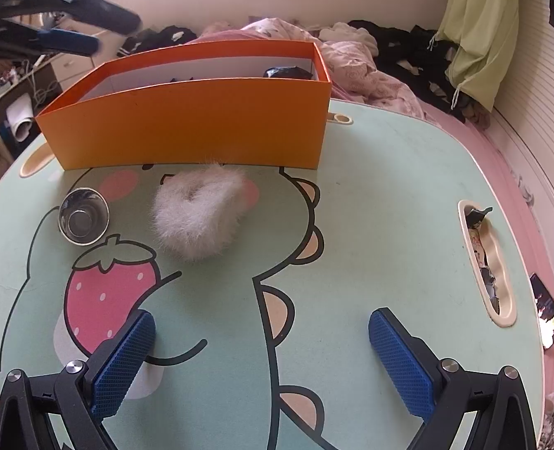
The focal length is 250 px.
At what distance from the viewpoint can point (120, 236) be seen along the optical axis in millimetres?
143

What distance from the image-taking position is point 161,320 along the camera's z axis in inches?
4.43

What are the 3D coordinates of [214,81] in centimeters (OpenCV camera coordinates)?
(-3.5, -8.4, 12.8)

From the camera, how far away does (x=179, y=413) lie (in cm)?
8.4

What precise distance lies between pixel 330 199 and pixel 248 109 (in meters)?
0.078

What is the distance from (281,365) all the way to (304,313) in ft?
0.092

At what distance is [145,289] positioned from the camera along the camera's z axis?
123mm

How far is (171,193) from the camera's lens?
0.133m

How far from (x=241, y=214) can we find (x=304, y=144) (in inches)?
2.50

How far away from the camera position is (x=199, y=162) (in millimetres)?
182

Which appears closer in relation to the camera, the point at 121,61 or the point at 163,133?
the point at 163,133

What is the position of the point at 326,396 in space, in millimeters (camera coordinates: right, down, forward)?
(23, 75, 93)

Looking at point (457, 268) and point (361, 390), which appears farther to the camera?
point (457, 268)

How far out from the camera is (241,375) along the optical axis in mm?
99

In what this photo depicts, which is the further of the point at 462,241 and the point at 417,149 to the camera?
the point at 417,149

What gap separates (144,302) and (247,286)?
56 millimetres

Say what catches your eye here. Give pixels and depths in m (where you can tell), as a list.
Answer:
- white fluffy ring-shaped scrunchie (200, 214)
- mint-green cartoon-printed counter (386, 206): 0.166 m

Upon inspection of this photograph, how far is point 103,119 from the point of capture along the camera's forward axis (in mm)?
144
